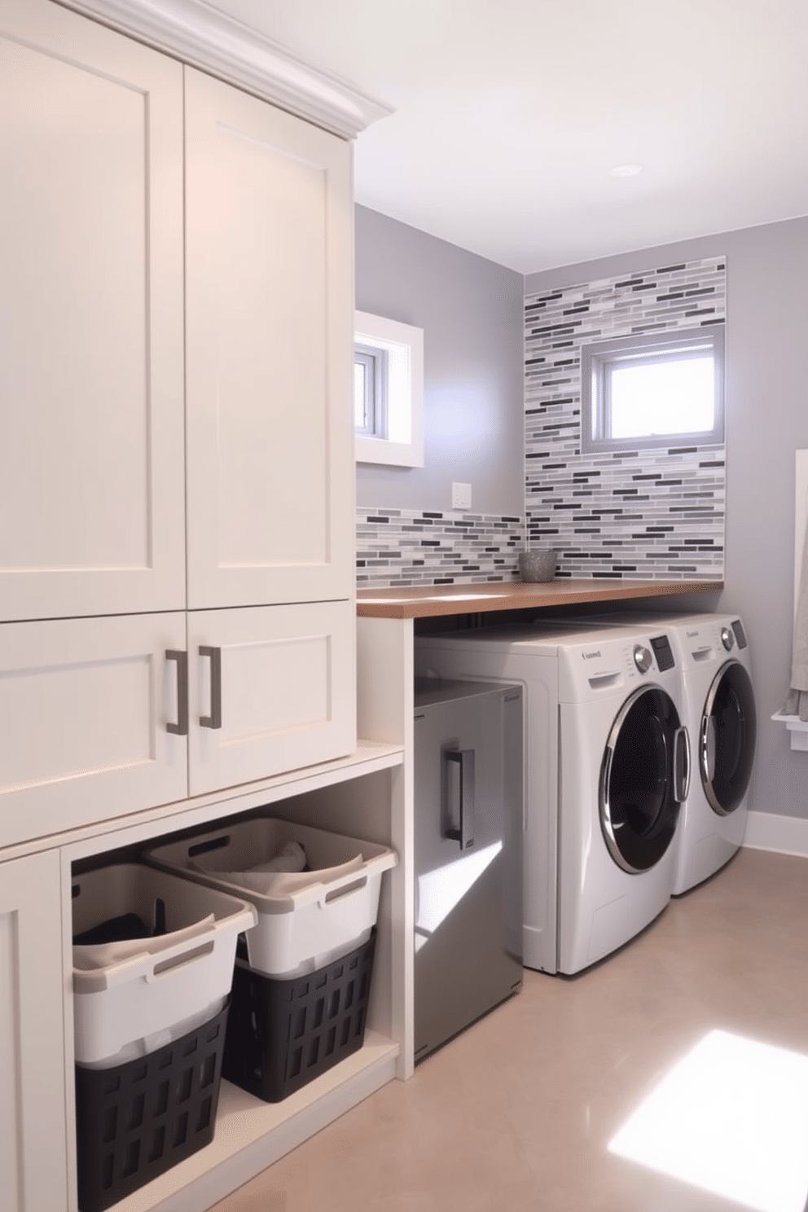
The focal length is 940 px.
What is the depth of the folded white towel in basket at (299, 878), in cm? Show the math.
Edge pixels: (215, 879), (362, 858)
Actual size ≈ 28.8 cm
Size in pixels = √((362 − 215)² + (879 − 858)²) = 148 px
Depth = focal length × actual size / size in pixels = 940 × 28.8 / 148 = 182.9 cm
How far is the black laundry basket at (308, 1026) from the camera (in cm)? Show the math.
Edge pixels: (224, 1076), (375, 929)
Actual size ≈ 40.4 cm
Size in pixels = √((375 − 224)² + (1076 − 929)²) = 211 px
Depth = focal length × actual size / size in pixels = 940 × 40.4 / 211 = 180.0 cm
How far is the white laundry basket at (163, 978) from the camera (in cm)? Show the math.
Edge pixels: (122, 863), (122, 1063)
Actual size ≈ 31.6 cm
Size in pixels = 1063 − 863 = 200 px
Depth = focal length × actual size / size in pixels = 940 × 31.6 / 200 = 148.5 cm
